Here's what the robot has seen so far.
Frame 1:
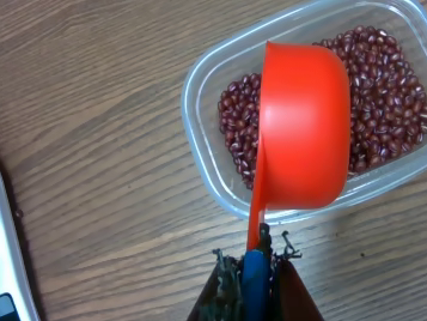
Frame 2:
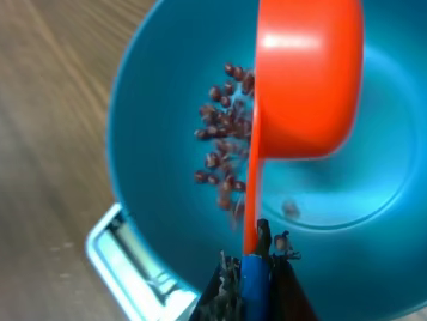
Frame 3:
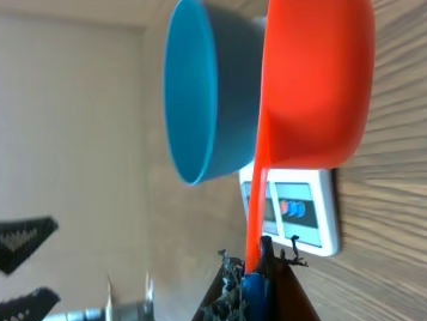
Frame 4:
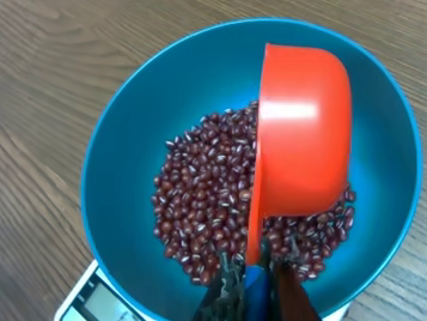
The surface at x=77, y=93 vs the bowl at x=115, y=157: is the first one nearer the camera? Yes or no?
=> no
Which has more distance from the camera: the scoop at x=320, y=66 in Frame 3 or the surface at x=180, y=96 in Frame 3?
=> the surface at x=180, y=96 in Frame 3
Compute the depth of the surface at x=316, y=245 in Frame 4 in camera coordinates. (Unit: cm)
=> about 21.7cm
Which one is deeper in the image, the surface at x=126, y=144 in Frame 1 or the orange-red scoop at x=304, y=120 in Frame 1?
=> the surface at x=126, y=144 in Frame 1
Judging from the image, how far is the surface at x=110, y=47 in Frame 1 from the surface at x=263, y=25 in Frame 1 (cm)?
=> about 16.5cm
